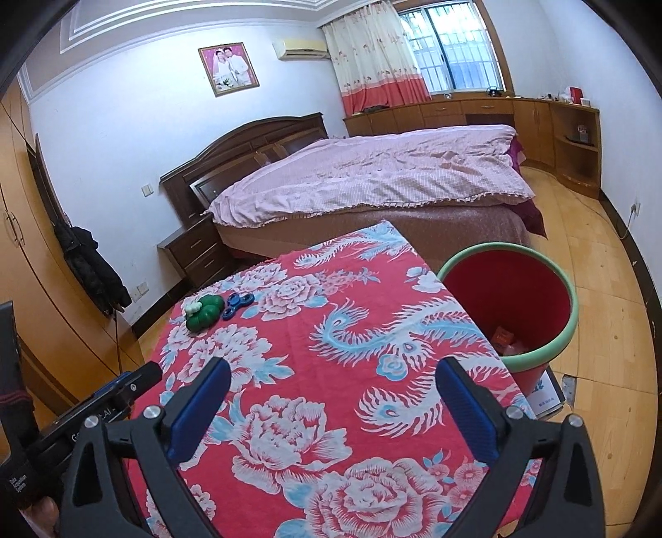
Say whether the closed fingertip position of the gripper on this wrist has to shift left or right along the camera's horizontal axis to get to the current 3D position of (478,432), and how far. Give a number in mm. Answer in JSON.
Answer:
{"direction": "right", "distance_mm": 48}

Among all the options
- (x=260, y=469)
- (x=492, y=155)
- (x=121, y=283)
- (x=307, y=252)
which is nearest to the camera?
(x=260, y=469)

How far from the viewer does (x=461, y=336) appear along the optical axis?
25.7 cm

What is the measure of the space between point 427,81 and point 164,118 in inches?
123.57

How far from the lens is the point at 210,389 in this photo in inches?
3.47

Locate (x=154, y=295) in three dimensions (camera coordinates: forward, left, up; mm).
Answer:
(1759, 1496, -65)

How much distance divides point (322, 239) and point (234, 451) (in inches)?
38.70

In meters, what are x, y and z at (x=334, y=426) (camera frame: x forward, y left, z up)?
(0.228, -0.002, -0.139)

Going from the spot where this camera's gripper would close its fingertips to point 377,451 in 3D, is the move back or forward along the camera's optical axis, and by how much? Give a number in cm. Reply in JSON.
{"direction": "forward", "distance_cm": 6.4}

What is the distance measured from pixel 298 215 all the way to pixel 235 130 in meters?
1.605

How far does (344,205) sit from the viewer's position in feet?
3.242

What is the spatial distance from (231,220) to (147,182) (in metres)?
0.924

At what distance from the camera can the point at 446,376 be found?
95mm

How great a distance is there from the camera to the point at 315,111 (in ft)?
8.674

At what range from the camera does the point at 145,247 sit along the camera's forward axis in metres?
1.635

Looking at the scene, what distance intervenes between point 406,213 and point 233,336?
2.206 ft

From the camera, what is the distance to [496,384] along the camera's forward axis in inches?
7.75

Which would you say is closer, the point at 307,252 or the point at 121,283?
the point at 307,252

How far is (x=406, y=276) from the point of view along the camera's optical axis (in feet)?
1.226

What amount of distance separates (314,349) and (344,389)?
0.077 meters

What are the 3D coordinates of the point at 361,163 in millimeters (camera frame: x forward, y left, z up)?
(1400, -176, 750)

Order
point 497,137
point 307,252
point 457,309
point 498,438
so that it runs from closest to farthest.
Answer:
point 498,438
point 457,309
point 307,252
point 497,137

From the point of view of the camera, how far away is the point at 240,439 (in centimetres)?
24.1

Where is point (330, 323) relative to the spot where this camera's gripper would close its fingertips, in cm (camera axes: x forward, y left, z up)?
(21.9, 0.3, -1.2)

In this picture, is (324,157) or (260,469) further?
(324,157)

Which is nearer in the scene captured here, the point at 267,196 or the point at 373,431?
the point at 373,431

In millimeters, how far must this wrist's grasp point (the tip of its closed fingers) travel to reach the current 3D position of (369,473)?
139
